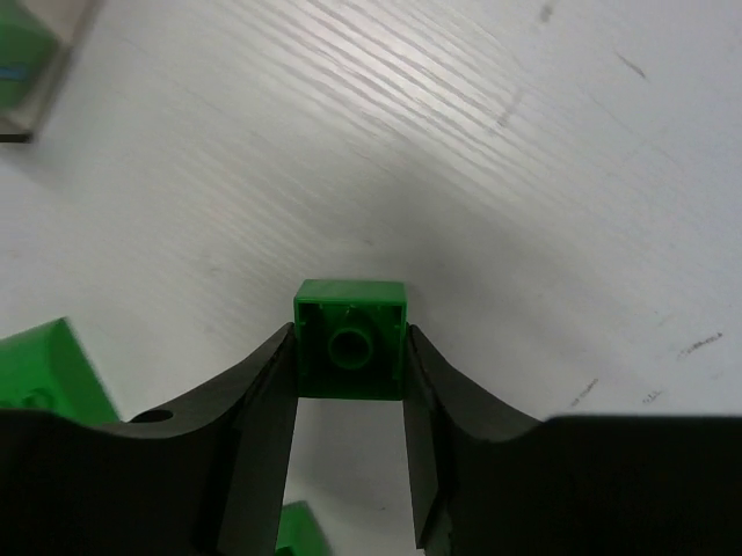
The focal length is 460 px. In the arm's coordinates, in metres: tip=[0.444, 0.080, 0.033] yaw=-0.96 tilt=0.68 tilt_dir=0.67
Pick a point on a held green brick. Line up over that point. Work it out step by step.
Held green brick: at (350, 313)
Where the gripper would land: (352, 335)
Offset right in the image ≈ 0.001 m
Offset up in the image ≈ 0.010 m
Image right, in the arm's axes = (cos(yaw), sin(yaw)) = (cos(-0.96), sin(-0.96)) = (0.574, -0.819)
Image up, in the arm's axes = (-sin(yaw), cos(yaw)) = (0.819, 0.574)
Move = offset right * image right + offset up * image up = 0.001 * (0.574, -0.819) + 0.010 * (0.819, 0.574) = (0.009, 0.005) m
New position = tip + move = (0.444, 0.080) + (0.009, 0.005) = (0.453, 0.085) m
Length of the move = sqrt(0.009^2 + 0.005^2) = 0.010 m
Lined up already (within 0.02 m)? 0.010 < 0.02, so yes
